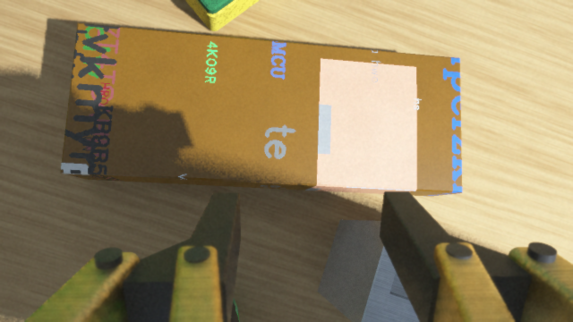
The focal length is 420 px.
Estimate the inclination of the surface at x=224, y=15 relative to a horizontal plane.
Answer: 89 degrees
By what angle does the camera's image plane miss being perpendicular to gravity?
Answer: 10 degrees
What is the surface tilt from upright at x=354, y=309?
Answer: 0 degrees
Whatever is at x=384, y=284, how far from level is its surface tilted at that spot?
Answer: 0 degrees
